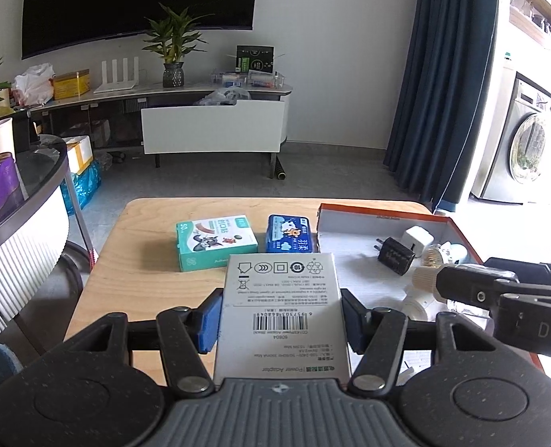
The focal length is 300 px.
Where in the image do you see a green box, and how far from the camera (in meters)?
[214,241], 0.361 meters

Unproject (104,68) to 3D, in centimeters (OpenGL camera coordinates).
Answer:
(-91.3, 82.6, -124.0)

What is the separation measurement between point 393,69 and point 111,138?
1.58 metres

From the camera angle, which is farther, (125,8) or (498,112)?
(498,112)

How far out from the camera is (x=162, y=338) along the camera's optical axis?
7.8 cm

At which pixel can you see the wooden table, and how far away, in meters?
(136,274), 0.341 meters

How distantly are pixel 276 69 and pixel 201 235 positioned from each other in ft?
4.43

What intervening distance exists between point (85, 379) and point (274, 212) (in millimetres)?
437

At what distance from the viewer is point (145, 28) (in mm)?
1141

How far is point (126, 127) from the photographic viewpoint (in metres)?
1.33

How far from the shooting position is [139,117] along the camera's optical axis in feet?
4.42

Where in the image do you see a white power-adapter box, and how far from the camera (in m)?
(282, 310), 0.121 m

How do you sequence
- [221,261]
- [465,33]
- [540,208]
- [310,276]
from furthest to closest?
[540,208] > [465,33] > [221,261] > [310,276]

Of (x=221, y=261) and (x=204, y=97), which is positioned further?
(x=204, y=97)

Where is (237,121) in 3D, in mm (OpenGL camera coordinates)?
(-155, 411, -1153)

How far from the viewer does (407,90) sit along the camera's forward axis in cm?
139.1

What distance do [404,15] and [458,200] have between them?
1077 millimetres

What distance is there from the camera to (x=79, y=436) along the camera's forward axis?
0.124 feet

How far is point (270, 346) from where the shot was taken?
0.358 feet

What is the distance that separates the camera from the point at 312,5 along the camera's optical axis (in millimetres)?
1237

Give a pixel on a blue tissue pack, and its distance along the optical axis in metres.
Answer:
(292, 235), 0.383 metres

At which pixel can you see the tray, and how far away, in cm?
(388,215), 42.7 cm
